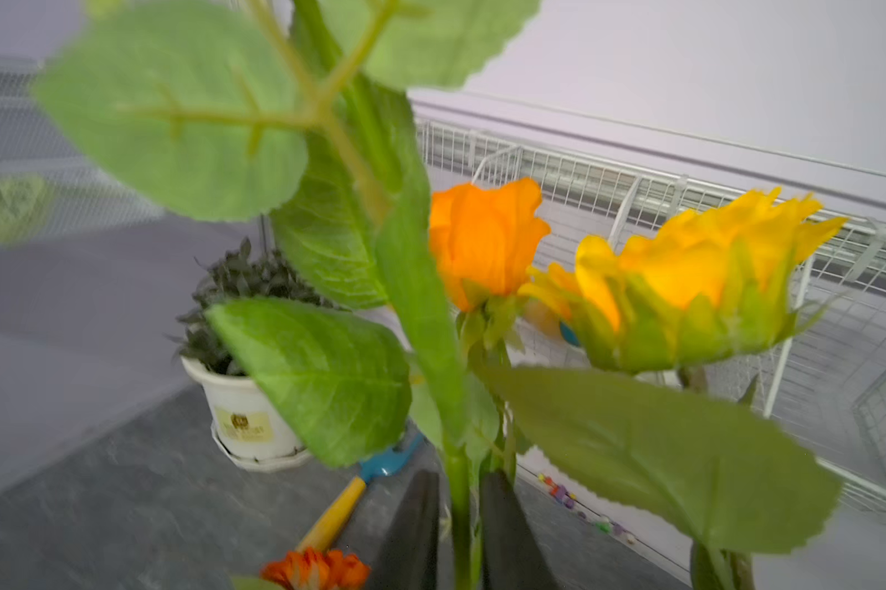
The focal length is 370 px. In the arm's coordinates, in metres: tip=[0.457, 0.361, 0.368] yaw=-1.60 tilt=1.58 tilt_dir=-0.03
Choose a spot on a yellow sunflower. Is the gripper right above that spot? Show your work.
Yellow sunflower: at (692, 268)
Spot straight below the gripper: (458, 494)
Error right in the picture ≈ 0.054 m
Error up in the picture ≈ 0.027 m
Picture right, in the arm's axes = (cos(yaw), sin(yaw)) = (cos(-1.60), sin(-1.60)) = (-0.029, -1.000)
Picture up, in the arm's axes = (-sin(yaw), cos(yaw)) = (1.000, -0.029)
Move = error right × picture right + error up × picture up = 0.054 × (-0.029, -1.000) + 0.027 × (1.000, -0.029) = (0.025, -0.055) m
Target = tip + move = (0.457, 0.361) + (0.025, -0.055) = (0.482, 0.306) m
Length of the move = √(0.025² + (-0.055)²) = 0.060 m
Lined up (within 0.02 m)? 0.060 ≥ 0.02, so no
